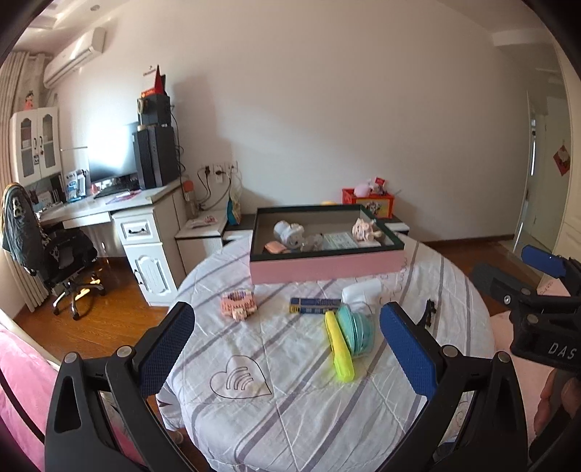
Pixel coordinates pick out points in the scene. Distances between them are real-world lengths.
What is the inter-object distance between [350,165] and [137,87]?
1745mm

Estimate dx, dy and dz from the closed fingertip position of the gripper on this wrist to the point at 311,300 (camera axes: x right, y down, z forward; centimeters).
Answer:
(3.9, 5.6, 19.1)

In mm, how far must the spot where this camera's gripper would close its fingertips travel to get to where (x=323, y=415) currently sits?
151

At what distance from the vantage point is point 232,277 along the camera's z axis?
39.5 cm

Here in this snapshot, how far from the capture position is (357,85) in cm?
126.0

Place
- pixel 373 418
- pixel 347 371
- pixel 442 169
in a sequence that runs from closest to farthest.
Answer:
pixel 373 418, pixel 347 371, pixel 442 169

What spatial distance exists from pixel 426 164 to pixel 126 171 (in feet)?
7.604

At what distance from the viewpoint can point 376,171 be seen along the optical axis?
153.1cm

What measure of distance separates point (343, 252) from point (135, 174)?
1.574 metres

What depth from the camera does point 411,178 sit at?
1562 mm

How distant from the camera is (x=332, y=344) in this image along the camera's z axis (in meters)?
0.245

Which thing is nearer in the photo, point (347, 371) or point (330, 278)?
point (347, 371)

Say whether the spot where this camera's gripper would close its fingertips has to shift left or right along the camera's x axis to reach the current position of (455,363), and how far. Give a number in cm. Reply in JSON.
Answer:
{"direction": "right", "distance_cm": 6.1}

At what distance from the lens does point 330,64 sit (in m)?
1.189

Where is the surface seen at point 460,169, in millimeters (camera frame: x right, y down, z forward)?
(1632, -651, 1531)

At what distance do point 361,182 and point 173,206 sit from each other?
51.37 inches

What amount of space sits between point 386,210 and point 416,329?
4.977 feet

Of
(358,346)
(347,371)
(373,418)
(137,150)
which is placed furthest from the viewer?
(137,150)

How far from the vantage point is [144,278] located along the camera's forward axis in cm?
117.5

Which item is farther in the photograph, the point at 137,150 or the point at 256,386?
the point at 137,150

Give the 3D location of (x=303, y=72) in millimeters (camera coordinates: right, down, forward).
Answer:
(123, -1132, 1213)

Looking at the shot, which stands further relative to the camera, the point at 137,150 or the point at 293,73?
the point at 293,73

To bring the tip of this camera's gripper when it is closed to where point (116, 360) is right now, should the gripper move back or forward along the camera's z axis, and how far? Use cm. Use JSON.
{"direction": "back", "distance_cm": 7.6}

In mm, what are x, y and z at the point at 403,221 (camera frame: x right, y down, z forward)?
(1012, -151, 1716)

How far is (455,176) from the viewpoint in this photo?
156.0 centimetres

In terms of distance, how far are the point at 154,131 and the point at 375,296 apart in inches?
52.06

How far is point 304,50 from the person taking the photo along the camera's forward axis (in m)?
1.138
